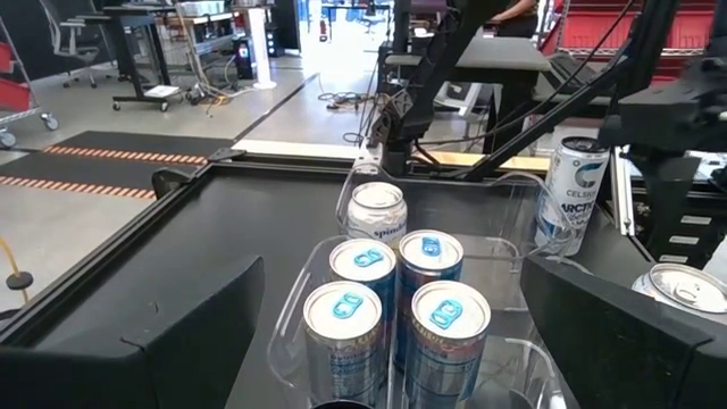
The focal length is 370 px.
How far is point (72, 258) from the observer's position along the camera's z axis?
1908 millimetres

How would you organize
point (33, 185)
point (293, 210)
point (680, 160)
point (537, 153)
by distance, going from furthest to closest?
1. point (33, 185)
2. point (537, 153)
3. point (293, 210)
4. point (680, 160)

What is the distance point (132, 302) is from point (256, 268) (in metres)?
0.44

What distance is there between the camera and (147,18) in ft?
13.45

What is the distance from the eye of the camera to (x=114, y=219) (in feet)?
7.32

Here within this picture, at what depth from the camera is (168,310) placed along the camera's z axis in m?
0.07

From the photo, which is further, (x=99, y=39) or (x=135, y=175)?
(x=99, y=39)

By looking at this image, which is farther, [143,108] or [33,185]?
[143,108]

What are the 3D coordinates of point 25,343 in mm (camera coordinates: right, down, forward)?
(-366, 145, 392)

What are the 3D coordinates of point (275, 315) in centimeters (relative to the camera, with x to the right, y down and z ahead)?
(-10.6, 12.5, 43.0)

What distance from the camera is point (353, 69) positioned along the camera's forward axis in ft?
17.17

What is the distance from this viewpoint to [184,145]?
10.640 feet

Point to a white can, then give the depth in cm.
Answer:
(573, 194), 45.9 cm

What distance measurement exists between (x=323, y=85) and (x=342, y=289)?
4.92m

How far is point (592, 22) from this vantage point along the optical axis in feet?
8.03

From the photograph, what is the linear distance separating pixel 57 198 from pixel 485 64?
2.81 metres

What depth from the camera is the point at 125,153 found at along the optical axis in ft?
10.16

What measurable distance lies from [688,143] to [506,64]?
34.44 inches
